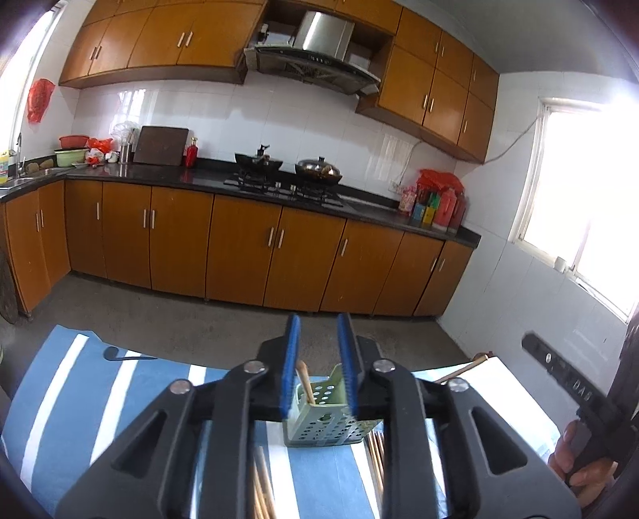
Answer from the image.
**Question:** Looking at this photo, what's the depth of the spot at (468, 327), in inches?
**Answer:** 66.7 inches

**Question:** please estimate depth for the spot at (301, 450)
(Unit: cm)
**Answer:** 28.8 centimeters

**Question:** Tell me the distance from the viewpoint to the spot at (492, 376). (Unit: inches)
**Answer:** 21.1 inches

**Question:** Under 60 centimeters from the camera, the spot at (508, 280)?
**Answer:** No

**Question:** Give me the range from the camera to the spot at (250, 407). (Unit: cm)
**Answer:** 6.6 centimeters

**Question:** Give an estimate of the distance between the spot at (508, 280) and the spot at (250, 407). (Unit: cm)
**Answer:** 193.9 centimeters

